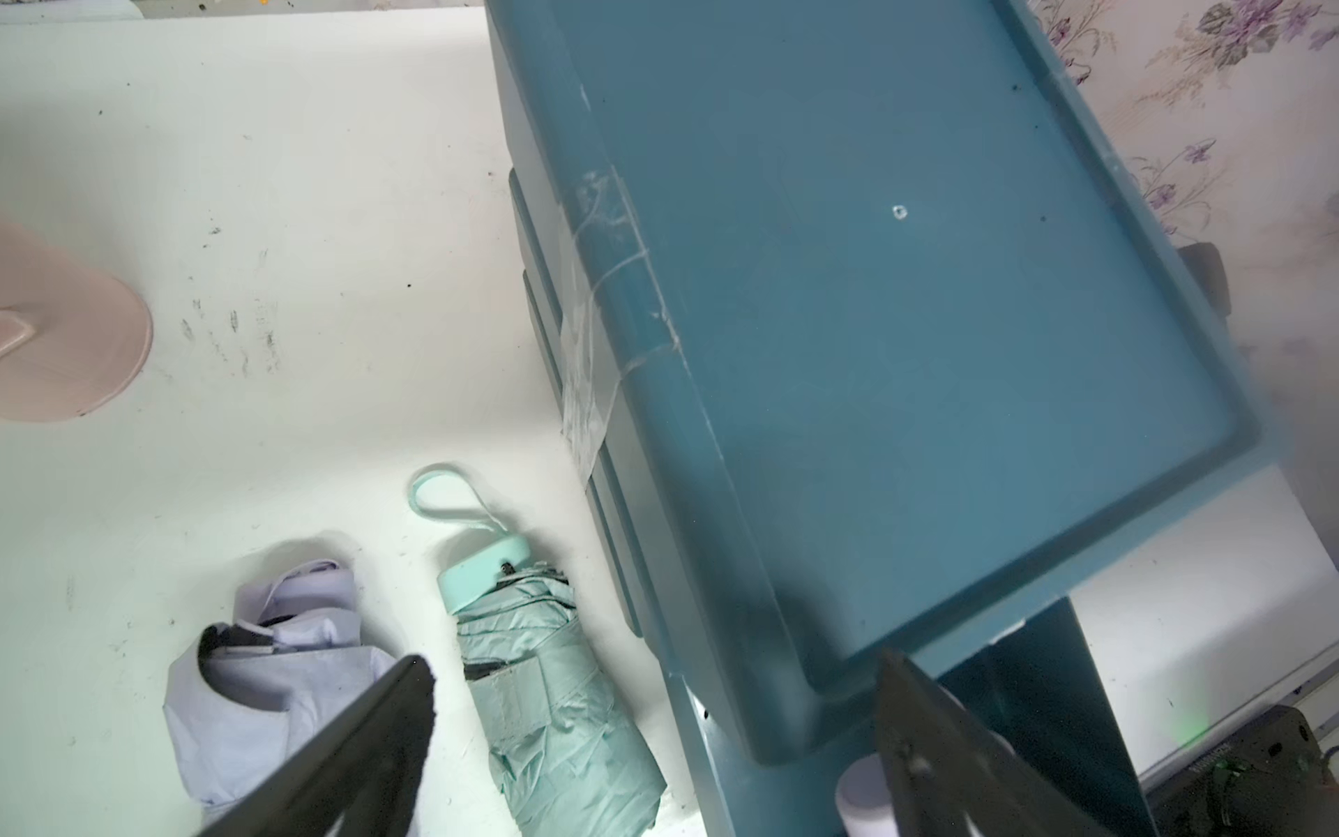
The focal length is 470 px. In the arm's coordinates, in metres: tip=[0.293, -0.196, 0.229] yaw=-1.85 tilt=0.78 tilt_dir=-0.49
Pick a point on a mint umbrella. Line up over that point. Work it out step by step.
Mint umbrella: pixel (551, 681)
Spot straight below the gripper: (591, 601)
Gap right in the image ≈ -0.023 m
Gap up in the image ≈ -0.034 m
Image right, in the arm's axes = (cos(yaw), sin(yaw)) = (cos(-1.85), sin(-1.85)) = (-0.276, -0.961)
Image up, in the arm's axes = (-sin(yaw), cos(yaw)) = (0.961, -0.276)
Move = gap right · image right + gap up · image up = -0.023 · (-0.276, -0.961) + (-0.034) · (0.961, -0.276) = (-0.026, 0.031) m
New position = tip + move = (0.293, -0.196) + (-0.026, 0.031) = (0.267, -0.165) m
Distance to move = √((-0.026)² + 0.031²) = 0.040 m
Already lined up (within 0.02 m)? 0.040 ≥ 0.02, so no
